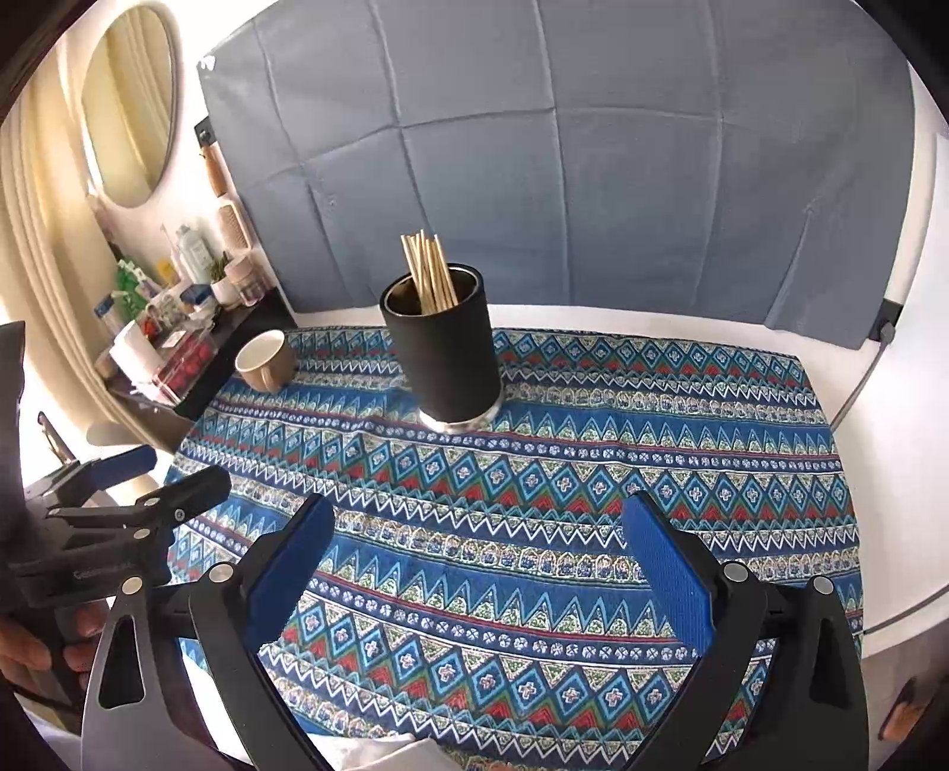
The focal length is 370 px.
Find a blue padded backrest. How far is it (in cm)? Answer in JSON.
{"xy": [716, 159], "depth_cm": 30.1}
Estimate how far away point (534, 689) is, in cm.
22.7
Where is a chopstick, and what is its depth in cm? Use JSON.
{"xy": [430, 271], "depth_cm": 38.1}
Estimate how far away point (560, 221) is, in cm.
44.2
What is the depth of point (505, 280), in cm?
54.4
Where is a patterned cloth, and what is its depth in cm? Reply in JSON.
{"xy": [475, 608], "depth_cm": 28.7}
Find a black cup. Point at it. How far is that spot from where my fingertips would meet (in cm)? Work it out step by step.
Where the fingertips would meet: pixel (476, 495), depth ≈ 12.9 cm
Black cup: pixel (443, 351), depth ≈ 35.1 cm
Ahead = object depth - fingertip depth = 35.1 - 12.9 = 22.2 cm
Right of the fingertips ≈ -3.0 cm
Down from the fingertips ≈ -7.8 cm
Total distance = √(ahead² + right² + down²) = √(22.2² + (-3.0)² + (-7.8)²) = 23.7 cm
